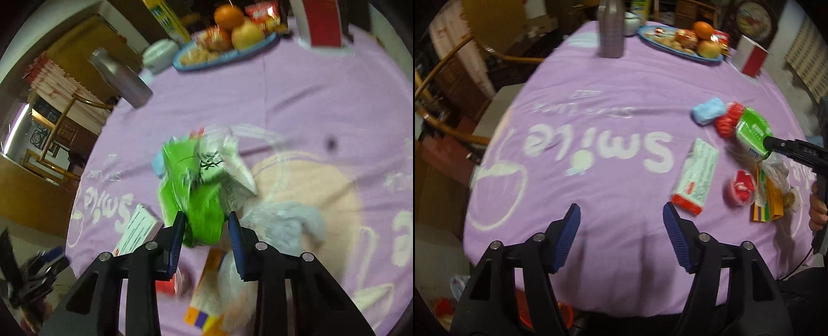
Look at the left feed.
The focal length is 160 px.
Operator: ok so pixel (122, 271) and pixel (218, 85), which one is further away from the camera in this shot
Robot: pixel (218, 85)
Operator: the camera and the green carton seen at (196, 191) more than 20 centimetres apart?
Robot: no
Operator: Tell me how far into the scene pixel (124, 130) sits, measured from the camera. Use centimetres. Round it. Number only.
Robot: 36
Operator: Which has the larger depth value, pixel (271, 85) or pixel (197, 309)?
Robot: pixel (271, 85)
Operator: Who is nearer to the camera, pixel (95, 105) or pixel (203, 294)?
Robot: pixel (203, 294)
